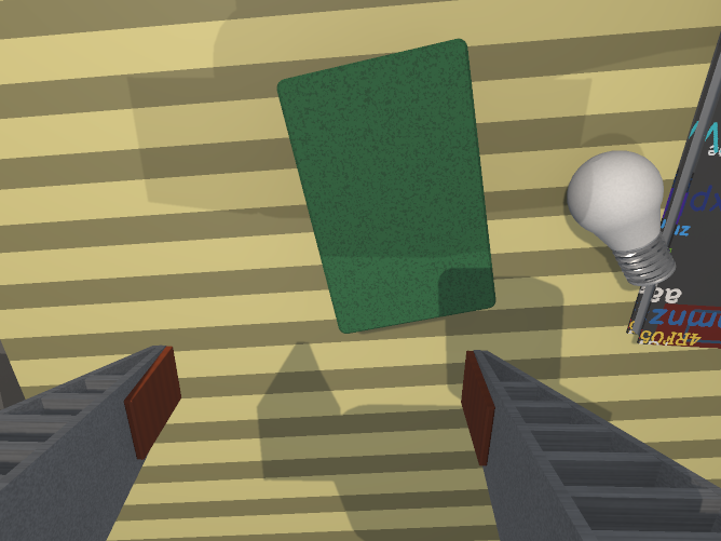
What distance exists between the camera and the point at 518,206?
17.6cm

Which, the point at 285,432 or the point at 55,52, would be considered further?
the point at 285,432

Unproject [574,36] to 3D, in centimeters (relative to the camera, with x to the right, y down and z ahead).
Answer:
(7.2, -7.9, 15.4)

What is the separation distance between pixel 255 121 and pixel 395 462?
169mm

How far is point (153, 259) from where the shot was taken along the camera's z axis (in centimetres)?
18.6

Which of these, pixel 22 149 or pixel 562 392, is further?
pixel 562 392

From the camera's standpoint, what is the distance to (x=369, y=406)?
8.34 inches

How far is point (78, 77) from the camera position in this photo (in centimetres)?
16.1

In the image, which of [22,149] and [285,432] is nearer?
[22,149]

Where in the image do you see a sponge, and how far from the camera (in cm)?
[394,185], 14.6 cm

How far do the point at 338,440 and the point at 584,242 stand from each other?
14.1 cm

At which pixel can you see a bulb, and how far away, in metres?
[624,213], 0.147 metres

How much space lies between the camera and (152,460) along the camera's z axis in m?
0.226

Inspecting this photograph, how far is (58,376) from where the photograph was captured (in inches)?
8.18

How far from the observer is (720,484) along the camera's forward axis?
22.7 centimetres

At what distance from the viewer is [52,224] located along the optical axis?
0.593 ft

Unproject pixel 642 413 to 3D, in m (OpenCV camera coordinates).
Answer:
(0.131, 0.066, 0.211)

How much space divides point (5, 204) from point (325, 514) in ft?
0.667

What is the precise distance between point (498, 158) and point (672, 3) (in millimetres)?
72
